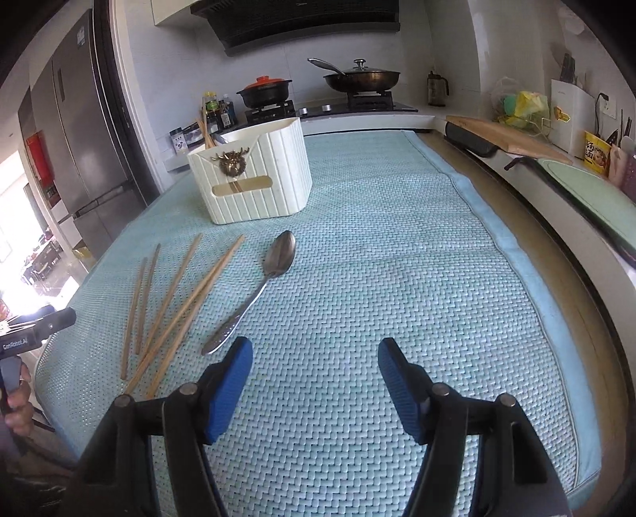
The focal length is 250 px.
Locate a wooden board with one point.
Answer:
(508, 137)

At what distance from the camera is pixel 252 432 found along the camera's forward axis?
5.59 inches

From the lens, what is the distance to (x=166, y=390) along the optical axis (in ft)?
0.559

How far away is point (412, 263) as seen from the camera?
23.3cm

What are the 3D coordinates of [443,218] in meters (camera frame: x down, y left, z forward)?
(-0.074, -0.170, 0.285)

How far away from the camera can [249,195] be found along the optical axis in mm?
326

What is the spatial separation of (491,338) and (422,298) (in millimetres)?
74

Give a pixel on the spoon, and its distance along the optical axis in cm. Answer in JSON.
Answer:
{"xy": [274, 262], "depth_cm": 25.7}

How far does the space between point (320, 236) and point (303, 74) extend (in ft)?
3.986

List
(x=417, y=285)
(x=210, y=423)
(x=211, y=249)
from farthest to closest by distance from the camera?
(x=211, y=249) > (x=417, y=285) > (x=210, y=423)

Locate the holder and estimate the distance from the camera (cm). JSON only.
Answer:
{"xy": [254, 179], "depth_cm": 30.9}

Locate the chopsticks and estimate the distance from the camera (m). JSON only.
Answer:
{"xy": [166, 303], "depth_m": 0.250}

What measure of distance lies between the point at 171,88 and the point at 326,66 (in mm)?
734

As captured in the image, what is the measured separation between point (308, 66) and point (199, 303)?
1.322 metres

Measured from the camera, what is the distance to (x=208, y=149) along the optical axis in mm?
277

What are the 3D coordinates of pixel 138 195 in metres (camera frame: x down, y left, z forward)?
(-0.355, 0.789, 0.844)

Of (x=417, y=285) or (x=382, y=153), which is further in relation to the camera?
(x=382, y=153)

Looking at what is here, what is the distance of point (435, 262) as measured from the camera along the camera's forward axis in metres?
0.230

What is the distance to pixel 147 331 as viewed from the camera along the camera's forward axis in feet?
0.750

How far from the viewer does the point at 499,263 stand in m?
0.213

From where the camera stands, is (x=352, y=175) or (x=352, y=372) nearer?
(x=352, y=372)
